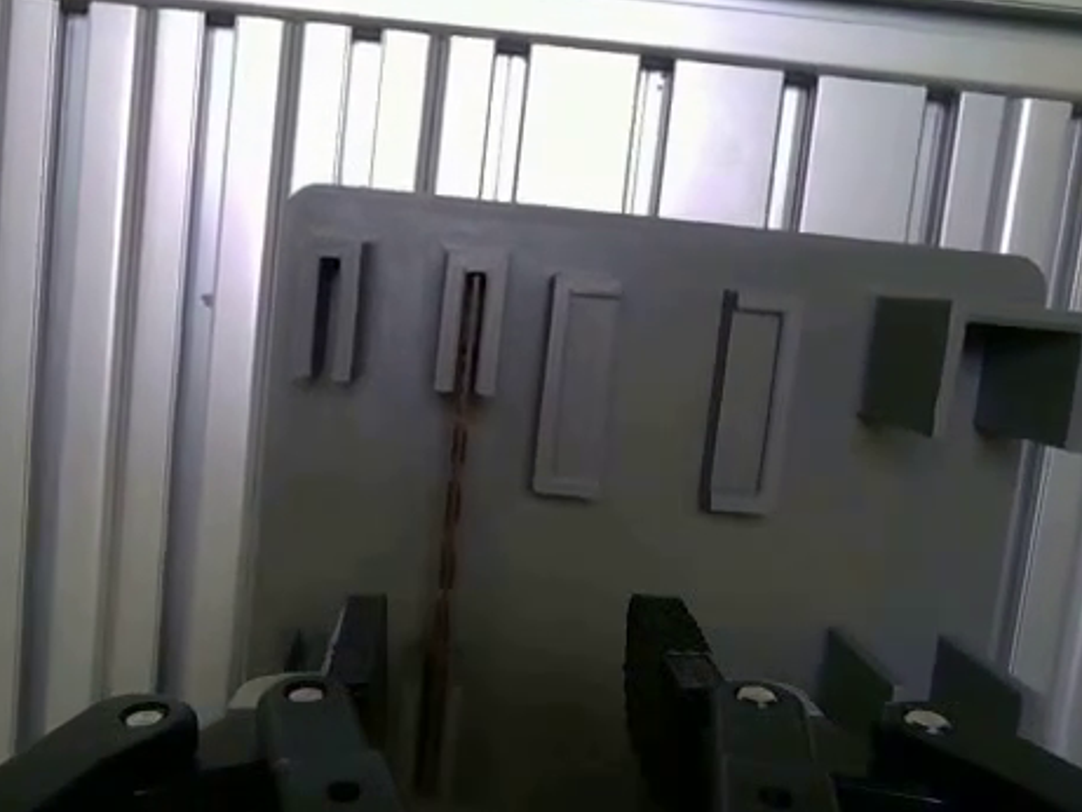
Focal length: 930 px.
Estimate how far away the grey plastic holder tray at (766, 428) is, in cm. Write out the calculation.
Physical span ≈ 20.7 cm
Edge pixels: (259, 499), (1004, 573)
Span in the image = √((1004 − 259)² + (573 − 499)²) = 749 px
Distance from the camera = focal length × physical span / span in the image = 930 × 20.7 / 749 = 25.7 cm
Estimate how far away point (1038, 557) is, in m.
0.26
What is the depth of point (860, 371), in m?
0.25
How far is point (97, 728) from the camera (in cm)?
9.8
